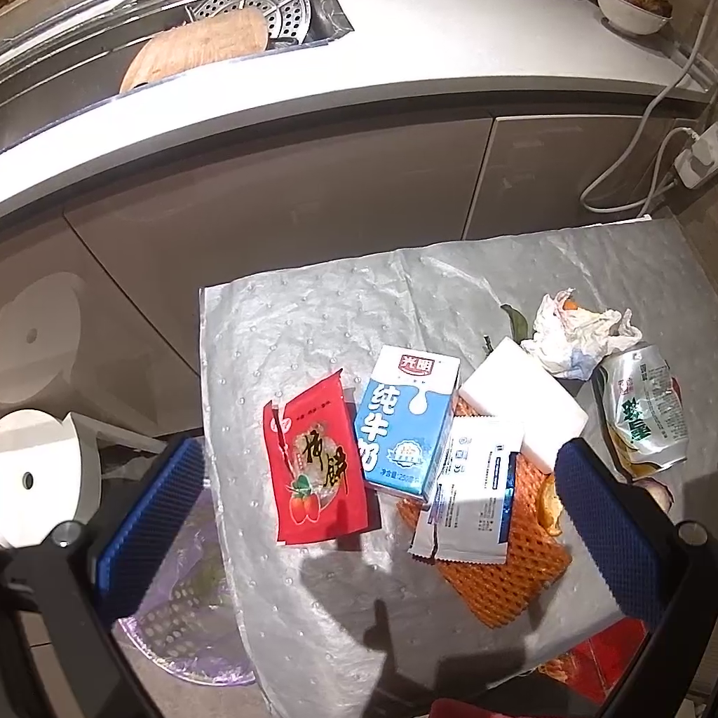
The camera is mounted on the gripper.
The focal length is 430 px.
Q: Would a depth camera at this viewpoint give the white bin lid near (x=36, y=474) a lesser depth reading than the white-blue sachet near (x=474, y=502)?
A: no
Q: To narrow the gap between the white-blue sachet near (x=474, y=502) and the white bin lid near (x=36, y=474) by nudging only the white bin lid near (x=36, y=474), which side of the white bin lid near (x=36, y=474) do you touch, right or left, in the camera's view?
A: left
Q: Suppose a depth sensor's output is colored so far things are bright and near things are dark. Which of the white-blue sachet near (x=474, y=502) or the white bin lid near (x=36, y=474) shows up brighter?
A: the white bin lid
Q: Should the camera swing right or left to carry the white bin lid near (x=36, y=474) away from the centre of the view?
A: right
